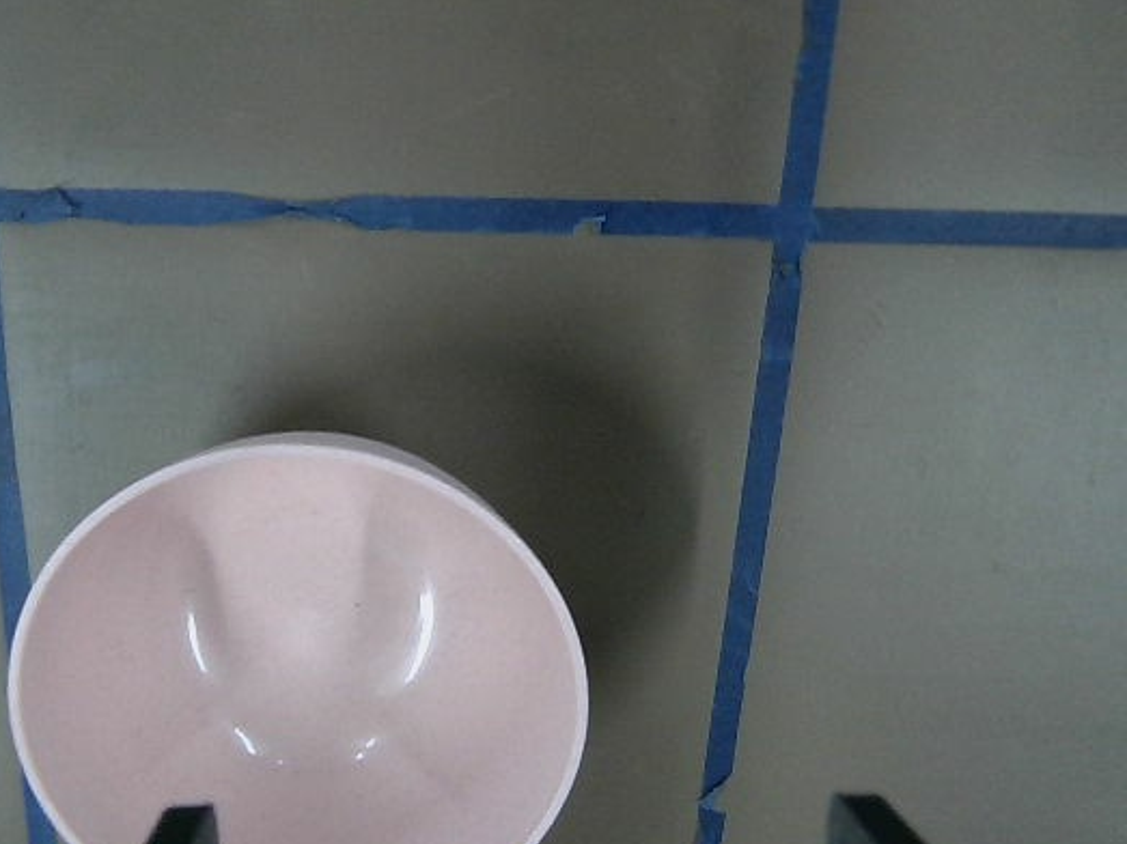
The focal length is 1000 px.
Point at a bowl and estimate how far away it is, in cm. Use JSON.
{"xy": [300, 690], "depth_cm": 32.7}
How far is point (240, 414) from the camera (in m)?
0.302
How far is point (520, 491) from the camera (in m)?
0.312
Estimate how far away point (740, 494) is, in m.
0.312
